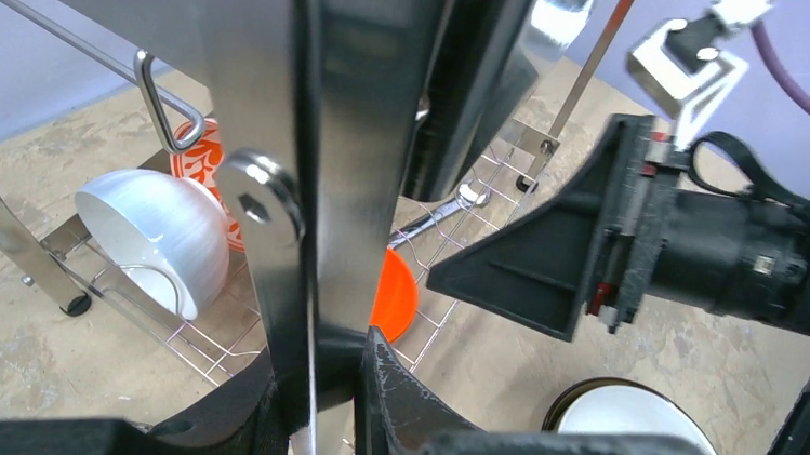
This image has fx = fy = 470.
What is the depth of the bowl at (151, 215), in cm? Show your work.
Physical size ≈ 10.6 cm
Edges: (107, 173), (222, 287)
Size in pixels = √((222 - 107)² + (287 - 173)²) = 162 px
Distance = focal length · physical size / size in pixels = 470 · 10.6 / 162 = 30.8 cm
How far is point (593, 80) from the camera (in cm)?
62.6
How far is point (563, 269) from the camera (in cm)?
20.5
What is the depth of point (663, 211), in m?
0.19
